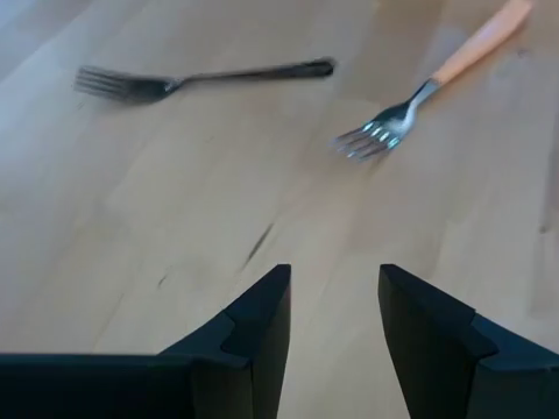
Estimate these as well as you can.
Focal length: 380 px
If the image were flipped left-to-right, on which side of the dark fork @ (203, 79) would the orange-handled fork @ (434, 86) be, right or left? -> left
If the orange-handled fork @ (434, 86) were shoved to the right across the picture, would it head toward the middle or the edge? -> the edge
